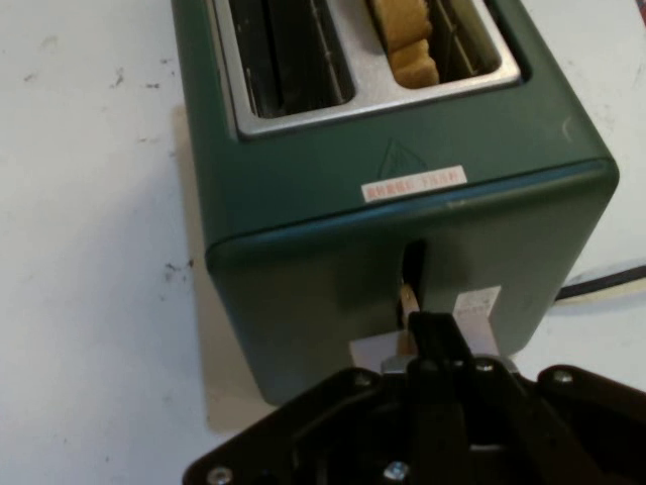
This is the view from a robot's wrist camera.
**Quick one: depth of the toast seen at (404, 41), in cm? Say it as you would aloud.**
Twenty centimetres

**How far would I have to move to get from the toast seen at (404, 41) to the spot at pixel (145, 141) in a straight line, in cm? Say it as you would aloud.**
Twenty-six centimetres

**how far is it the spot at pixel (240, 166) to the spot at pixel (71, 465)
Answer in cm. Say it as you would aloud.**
Twenty-one centimetres

